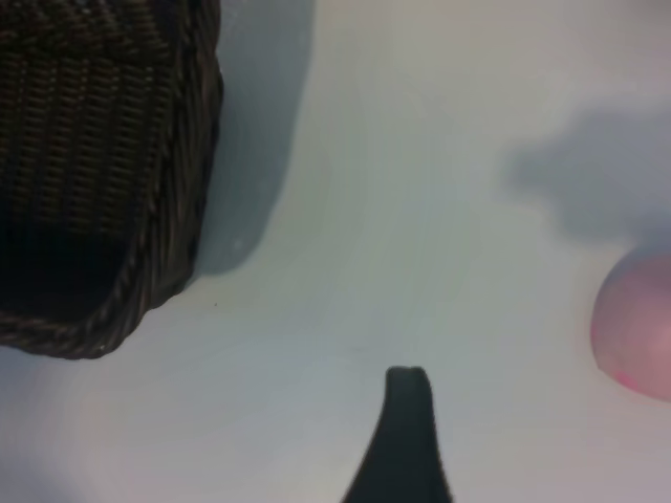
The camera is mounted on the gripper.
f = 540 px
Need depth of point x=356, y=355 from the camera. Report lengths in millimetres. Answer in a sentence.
I'd estimate 316 mm.

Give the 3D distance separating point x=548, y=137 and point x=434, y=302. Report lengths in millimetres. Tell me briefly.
Somewhere around 116 mm.

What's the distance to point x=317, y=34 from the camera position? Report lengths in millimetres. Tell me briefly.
Around 347 mm.

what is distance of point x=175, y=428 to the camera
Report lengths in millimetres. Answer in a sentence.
Its depth is about 333 mm.

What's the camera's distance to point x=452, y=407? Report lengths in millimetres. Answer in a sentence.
That's 306 mm.

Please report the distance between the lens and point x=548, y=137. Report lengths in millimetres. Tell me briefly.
About 313 mm.

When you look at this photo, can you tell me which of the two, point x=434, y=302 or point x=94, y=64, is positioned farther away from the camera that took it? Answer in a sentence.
Point x=94, y=64 sits farther back.

